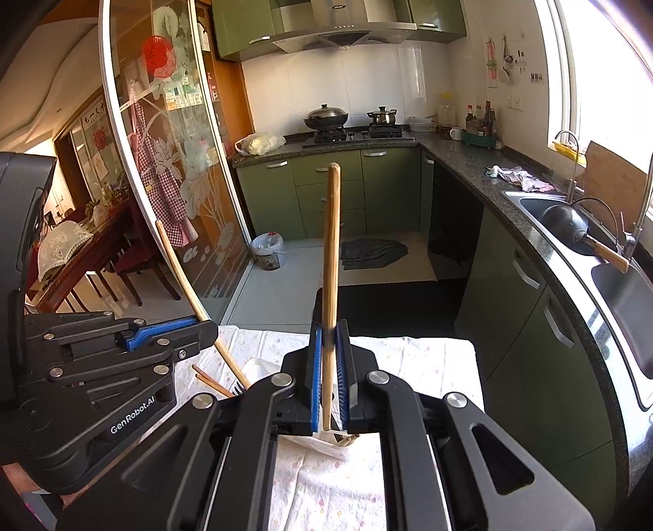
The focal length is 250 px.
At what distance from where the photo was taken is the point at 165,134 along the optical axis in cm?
92.7

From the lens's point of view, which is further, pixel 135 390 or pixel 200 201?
pixel 200 201

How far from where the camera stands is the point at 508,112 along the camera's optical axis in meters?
0.98

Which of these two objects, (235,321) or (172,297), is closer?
(235,321)

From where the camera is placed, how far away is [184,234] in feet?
3.75

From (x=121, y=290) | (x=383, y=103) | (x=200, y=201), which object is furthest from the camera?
(x=121, y=290)

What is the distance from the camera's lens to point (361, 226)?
1.88 meters

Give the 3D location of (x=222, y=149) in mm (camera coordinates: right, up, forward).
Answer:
(-690, 813, 1461)

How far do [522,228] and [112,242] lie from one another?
249.1 cm

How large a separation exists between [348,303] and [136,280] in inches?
86.57

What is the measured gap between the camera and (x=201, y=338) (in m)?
0.14

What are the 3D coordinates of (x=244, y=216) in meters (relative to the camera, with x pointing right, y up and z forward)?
(-0.609, 0.406, 1.827)

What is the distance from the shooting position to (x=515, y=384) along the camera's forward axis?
520mm

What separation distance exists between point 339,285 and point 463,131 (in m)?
1.37

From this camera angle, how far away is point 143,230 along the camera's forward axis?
4.480 feet

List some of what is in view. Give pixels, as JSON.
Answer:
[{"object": "basket", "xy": [327, 443]}]

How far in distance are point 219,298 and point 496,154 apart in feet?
6.18

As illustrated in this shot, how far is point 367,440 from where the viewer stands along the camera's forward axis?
12.04 inches
